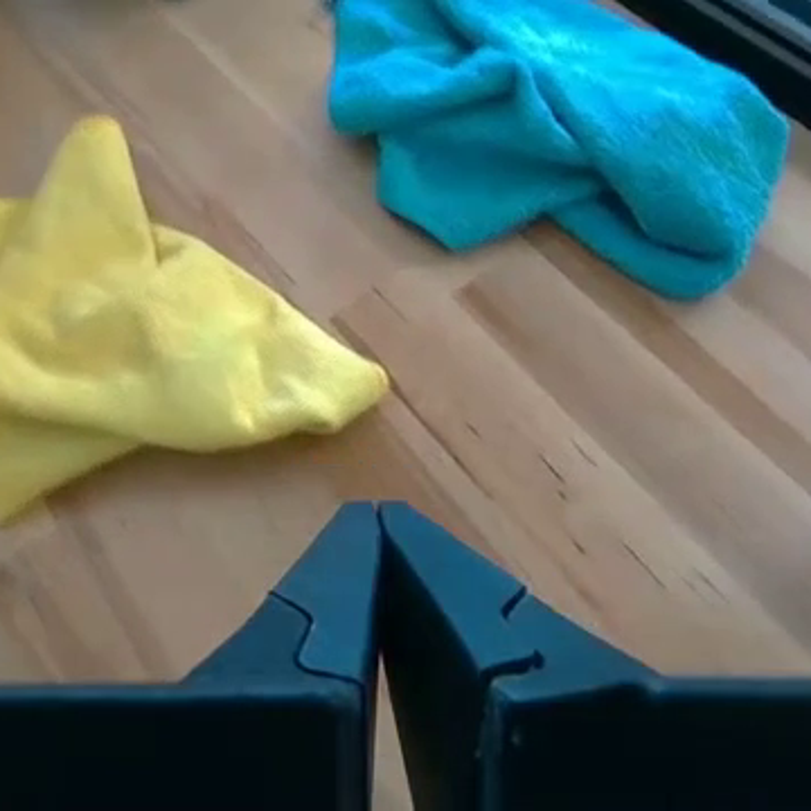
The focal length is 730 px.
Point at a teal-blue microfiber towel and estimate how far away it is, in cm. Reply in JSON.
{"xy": [541, 111], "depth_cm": 29.7}
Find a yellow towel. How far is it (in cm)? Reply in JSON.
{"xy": [102, 345], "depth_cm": 26.6}
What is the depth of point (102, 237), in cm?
29.5
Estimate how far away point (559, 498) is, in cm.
26.4
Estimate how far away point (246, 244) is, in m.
0.322
